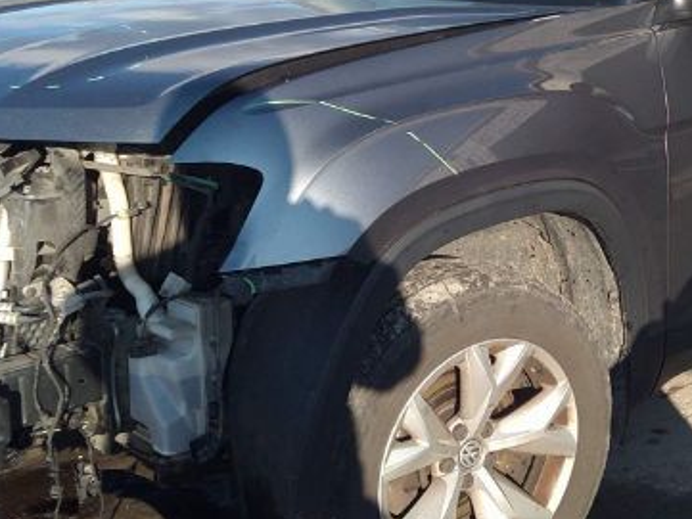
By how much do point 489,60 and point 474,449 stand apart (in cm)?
89

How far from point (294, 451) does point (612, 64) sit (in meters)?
1.21

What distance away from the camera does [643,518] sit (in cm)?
331

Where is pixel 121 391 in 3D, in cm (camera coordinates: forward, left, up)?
(265, 47, -28)

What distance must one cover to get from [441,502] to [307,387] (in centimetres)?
49

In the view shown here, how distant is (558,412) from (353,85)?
94 cm

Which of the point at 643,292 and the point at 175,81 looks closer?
the point at 175,81

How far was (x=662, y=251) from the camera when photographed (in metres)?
3.00

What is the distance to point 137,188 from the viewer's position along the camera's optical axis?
2.75 metres

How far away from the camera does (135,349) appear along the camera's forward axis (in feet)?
8.55

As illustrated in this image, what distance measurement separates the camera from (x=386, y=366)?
250 cm

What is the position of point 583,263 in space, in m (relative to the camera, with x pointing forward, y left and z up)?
(2.92, -0.59, -0.01)

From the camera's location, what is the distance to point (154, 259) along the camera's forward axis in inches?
108

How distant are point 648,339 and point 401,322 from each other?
841 mm

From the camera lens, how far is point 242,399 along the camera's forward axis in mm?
2501

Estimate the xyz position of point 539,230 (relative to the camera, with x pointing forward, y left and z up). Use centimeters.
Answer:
(290, -48, 7)

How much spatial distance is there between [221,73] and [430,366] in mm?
758

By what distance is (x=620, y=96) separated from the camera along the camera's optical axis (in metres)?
2.83

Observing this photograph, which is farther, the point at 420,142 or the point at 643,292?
the point at 643,292

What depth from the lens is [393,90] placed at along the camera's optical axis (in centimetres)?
252
